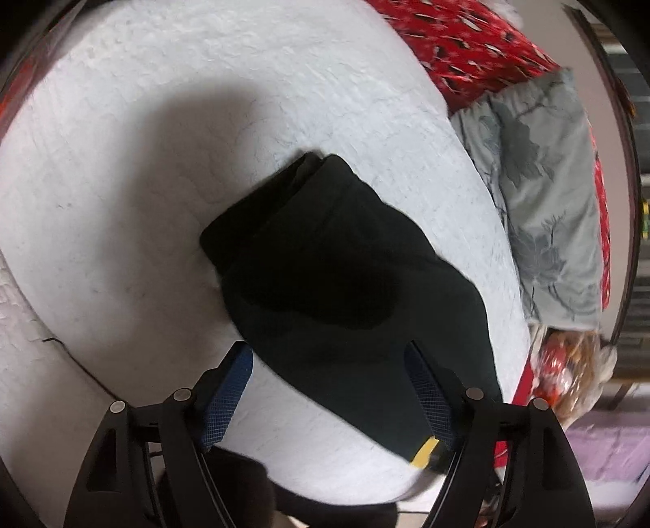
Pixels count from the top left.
<question>Tell me the distance between the white quilted bedspread at (163, 163) and the quilted white bed at (163, 122).</question>
<answer>approx. 35 millimeters</answer>
<question>Tell me the distance between pixel (139, 401) and pixel (383, 176).</question>
<answer>approx. 293 millimeters</answer>
<question>Tell me the distance between pixel (427, 254) and pixel (154, 305).</question>
<answer>approx. 247 millimeters</answer>
